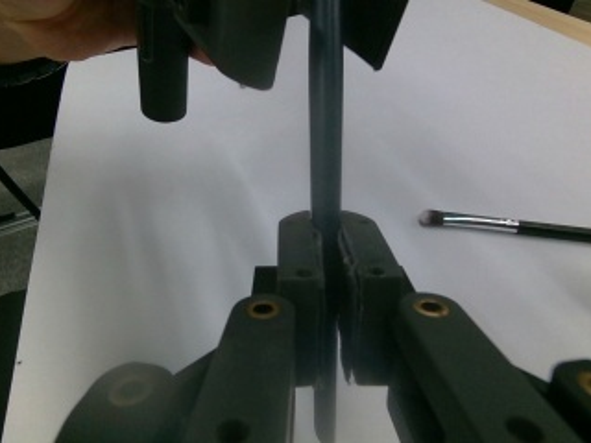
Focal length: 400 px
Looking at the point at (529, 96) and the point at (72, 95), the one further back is the point at (72, 95).
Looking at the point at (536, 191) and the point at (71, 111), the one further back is the point at (71, 111).
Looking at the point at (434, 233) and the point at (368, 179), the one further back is the point at (368, 179).
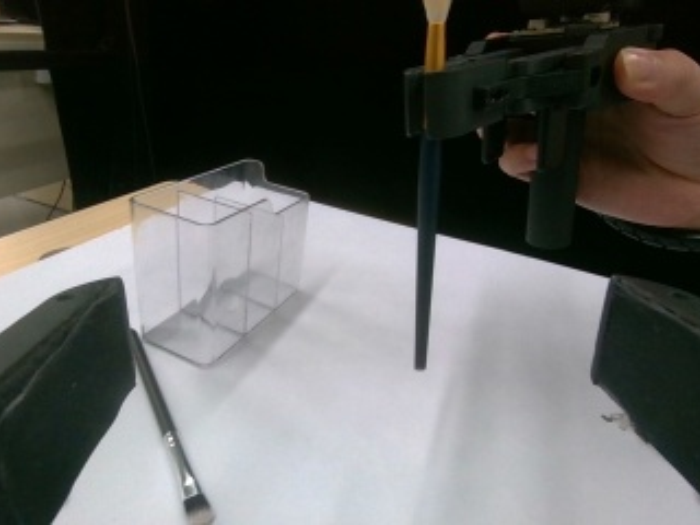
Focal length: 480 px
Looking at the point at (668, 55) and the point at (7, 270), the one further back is the point at (7, 270).
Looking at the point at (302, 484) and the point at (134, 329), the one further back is the point at (134, 329).
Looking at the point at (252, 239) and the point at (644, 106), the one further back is the point at (252, 239).
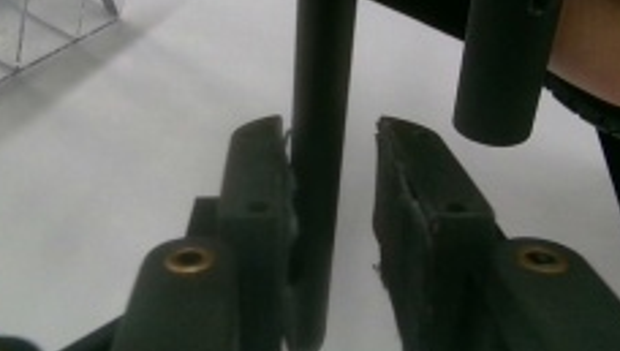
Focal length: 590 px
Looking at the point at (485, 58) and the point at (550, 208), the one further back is the point at (550, 208).
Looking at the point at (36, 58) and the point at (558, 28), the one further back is the point at (36, 58).
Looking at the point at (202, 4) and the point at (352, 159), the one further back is the point at (202, 4).
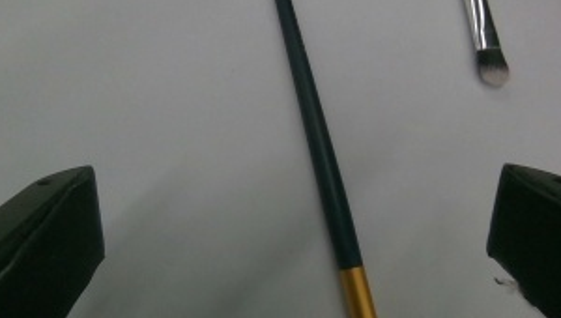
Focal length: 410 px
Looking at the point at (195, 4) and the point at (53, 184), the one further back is the point at (195, 4).
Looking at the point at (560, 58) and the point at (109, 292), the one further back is the point at (560, 58).
